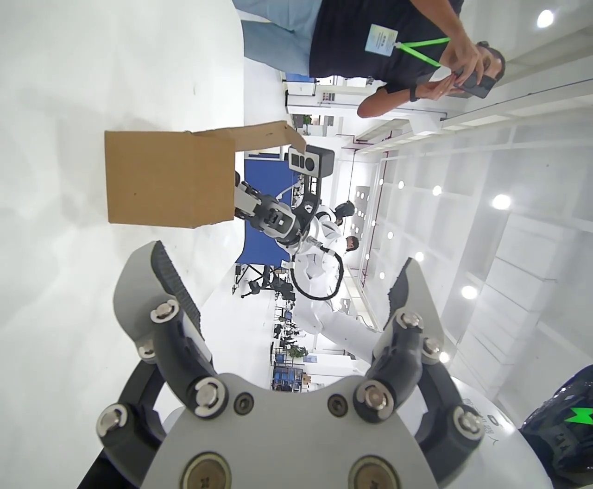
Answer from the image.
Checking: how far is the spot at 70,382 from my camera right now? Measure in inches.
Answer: The spot at 70,382 sits about 6.4 in away.
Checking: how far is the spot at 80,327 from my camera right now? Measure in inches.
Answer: The spot at 80,327 sits about 6.8 in away.
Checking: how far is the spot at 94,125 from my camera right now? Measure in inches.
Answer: The spot at 94,125 sits about 6.8 in away.
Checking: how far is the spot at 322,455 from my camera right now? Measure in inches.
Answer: The spot at 322,455 sits about 1.9 in away.
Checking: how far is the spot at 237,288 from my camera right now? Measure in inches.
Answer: The spot at 237,288 sits about 129.4 in away.
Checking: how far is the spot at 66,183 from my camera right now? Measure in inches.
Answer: The spot at 66,183 sits about 6.1 in away.
